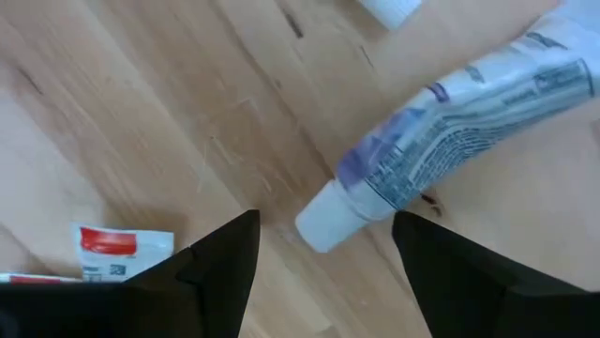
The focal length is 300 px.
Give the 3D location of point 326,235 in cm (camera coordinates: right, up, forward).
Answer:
(0.8, -2.1, 9.7)

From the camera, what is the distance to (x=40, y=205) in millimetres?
114

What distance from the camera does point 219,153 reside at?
0.103m

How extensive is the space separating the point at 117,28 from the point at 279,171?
0.220 feet

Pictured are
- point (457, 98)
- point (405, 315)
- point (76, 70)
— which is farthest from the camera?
point (405, 315)

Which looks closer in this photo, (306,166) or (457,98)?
(457,98)

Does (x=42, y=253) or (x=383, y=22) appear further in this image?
(x=42, y=253)

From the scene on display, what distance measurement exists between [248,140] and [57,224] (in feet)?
0.275

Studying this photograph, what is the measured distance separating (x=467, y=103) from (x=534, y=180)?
0.159ft

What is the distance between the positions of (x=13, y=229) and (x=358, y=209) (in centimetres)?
13.3

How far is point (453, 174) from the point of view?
0.332 feet

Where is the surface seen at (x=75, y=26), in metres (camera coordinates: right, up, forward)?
(-0.070, 0.044, 0.093)

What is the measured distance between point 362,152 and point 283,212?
39 mm

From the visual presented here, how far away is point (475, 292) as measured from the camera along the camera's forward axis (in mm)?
65

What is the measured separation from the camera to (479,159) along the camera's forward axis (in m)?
0.099

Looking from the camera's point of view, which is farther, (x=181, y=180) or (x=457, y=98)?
(x=181, y=180)

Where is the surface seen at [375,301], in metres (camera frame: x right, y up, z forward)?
(0.029, -0.051, 0.119)

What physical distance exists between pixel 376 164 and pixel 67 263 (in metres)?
0.127

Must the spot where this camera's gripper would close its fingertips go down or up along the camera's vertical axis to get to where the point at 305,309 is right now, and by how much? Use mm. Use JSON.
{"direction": "down", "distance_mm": 37}

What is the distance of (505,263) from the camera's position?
6.7 centimetres

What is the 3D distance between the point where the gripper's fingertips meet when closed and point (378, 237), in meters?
0.018

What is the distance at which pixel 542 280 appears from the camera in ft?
0.198

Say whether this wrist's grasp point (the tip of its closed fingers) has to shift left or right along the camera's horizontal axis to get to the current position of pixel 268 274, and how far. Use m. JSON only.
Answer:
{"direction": "left", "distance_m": 0.023}

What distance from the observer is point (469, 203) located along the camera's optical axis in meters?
0.104

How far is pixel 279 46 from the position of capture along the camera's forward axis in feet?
0.301

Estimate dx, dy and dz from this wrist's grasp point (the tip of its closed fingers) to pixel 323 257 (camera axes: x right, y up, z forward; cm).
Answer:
(-0.2, -1.4, 0.5)

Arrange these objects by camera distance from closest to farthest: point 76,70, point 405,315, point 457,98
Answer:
point 457,98 < point 76,70 < point 405,315
